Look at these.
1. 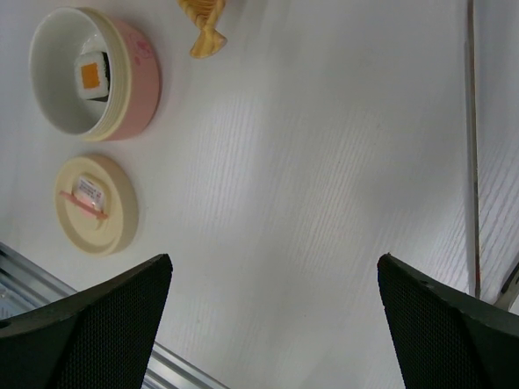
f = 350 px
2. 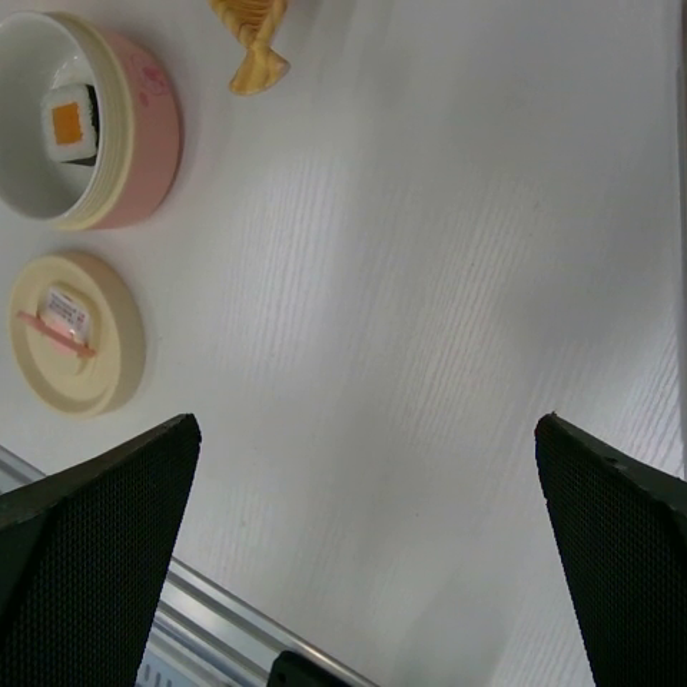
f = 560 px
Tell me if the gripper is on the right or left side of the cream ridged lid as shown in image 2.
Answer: right
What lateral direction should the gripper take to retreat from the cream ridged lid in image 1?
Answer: right
